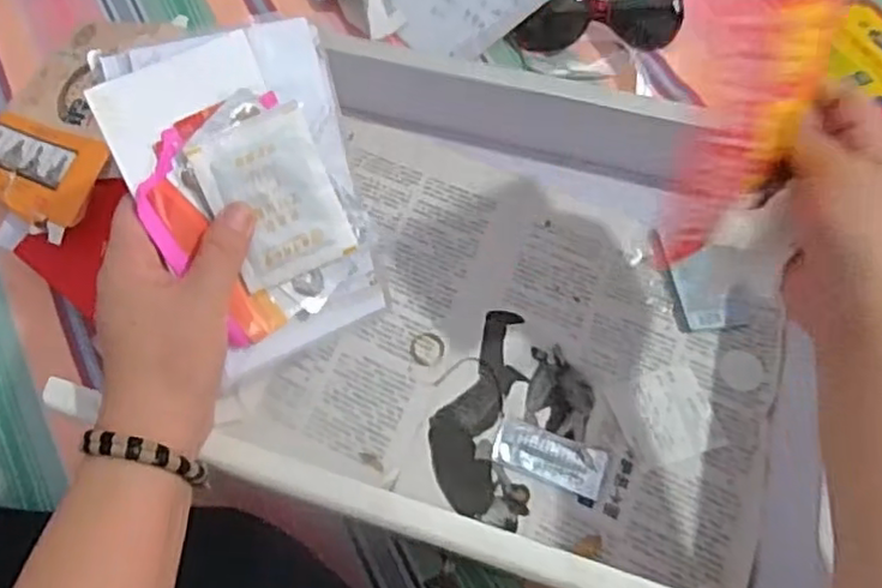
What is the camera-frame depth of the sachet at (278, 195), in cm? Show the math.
Edge pixels: (209, 121), (281, 285)
Physical span parallel to the image plane ≈ 9.0 cm
Apparent span = √((281 - 209)² + (285 - 121)²) = 179 px
Focal length ≈ 740 px
Depth = focal length × physical span / apparent span = 740 × 9.0 / 179 = 37.2 cm
